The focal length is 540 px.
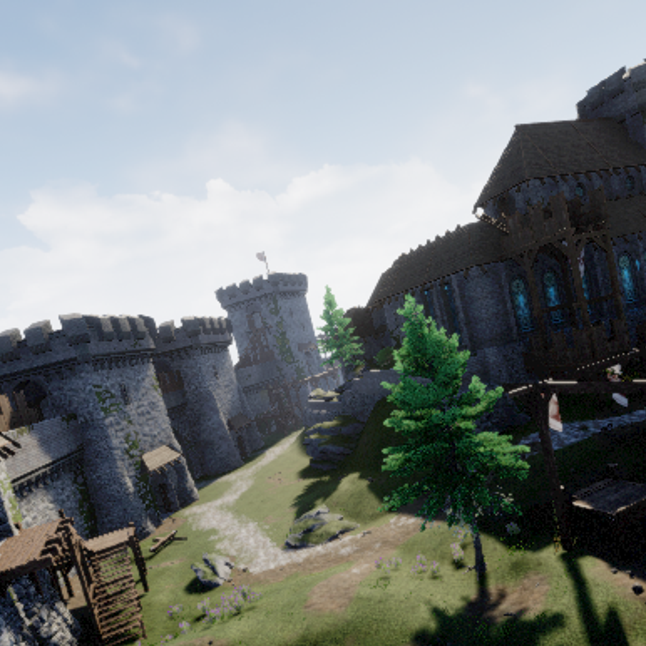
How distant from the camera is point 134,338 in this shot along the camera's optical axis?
4757 cm

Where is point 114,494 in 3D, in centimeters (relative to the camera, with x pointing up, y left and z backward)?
(-1286, 1520, -3977)

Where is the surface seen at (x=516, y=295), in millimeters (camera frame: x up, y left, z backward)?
(1853, -14080, -38092)

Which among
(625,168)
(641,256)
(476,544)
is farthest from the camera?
(625,168)

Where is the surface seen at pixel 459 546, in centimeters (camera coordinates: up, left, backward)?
(-974, -596, -2173)

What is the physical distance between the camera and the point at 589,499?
2010 cm

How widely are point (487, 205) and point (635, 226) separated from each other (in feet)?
39.8

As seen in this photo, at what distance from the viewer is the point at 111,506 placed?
39.6 meters

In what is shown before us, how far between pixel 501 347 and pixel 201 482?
35.3 m

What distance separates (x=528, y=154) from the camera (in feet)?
147

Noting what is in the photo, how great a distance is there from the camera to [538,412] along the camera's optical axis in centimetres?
1903

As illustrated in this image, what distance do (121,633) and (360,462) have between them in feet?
73.4

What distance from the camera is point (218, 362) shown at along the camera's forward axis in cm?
6535

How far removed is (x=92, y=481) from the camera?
39.9 m

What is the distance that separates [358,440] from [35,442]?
24355 millimetres

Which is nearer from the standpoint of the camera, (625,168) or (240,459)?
(625,168)

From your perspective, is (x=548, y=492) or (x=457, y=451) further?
(x=548, y=492)

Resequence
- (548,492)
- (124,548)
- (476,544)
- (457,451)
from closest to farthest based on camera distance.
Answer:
(457,451) → (476,544) → (548,492) → (124,548)

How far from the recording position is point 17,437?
105 feet

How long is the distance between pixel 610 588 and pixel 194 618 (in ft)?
59.2

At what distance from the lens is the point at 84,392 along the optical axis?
4093cm

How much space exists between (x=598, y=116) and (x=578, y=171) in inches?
476

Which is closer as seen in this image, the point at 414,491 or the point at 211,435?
the point at 414,491
